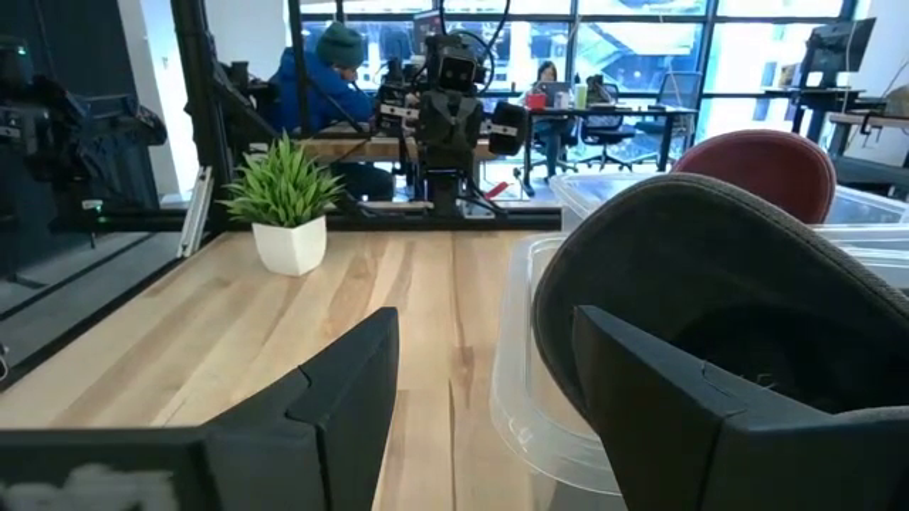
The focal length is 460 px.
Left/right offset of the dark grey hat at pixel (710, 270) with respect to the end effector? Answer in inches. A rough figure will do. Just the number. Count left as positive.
-4
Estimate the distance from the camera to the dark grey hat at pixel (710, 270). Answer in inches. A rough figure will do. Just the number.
7
